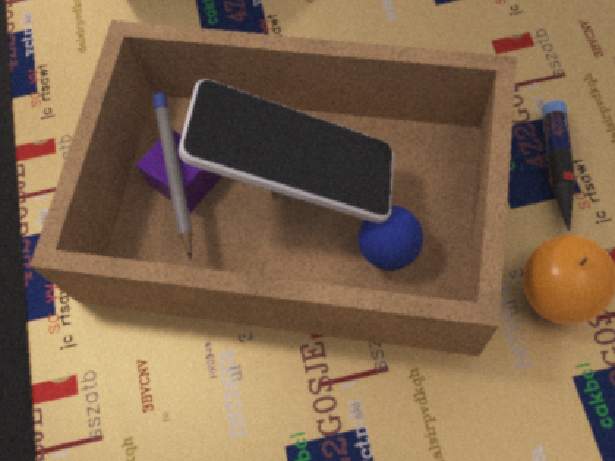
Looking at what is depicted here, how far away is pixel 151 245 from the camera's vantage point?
51.4 centimetres

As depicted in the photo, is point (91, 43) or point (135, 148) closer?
point (135, 148)

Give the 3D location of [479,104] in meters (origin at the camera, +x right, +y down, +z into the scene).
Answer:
(0.131, -0.096, 0.506)

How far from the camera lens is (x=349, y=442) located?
442 millimetres

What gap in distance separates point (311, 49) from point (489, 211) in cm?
17.7

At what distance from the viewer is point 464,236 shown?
19.49 inches

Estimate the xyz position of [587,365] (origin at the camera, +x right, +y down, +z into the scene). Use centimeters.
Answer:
(19.6, 9.4, 45.0)

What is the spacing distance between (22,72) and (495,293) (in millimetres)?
449

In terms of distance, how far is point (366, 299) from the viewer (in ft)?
1.33

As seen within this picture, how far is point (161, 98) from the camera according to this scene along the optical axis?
0.51m

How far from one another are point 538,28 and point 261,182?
1.001 feet

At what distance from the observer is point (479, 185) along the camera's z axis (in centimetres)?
48.2

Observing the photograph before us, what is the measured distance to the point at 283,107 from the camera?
46.5cm

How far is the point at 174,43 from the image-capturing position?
0.51m

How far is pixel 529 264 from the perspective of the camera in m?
0.45

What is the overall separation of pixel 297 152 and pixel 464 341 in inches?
6.63

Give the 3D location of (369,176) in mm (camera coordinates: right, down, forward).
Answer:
(43, -37, 461)

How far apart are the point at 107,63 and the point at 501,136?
0.941ft

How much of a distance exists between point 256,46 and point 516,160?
0.715 ft
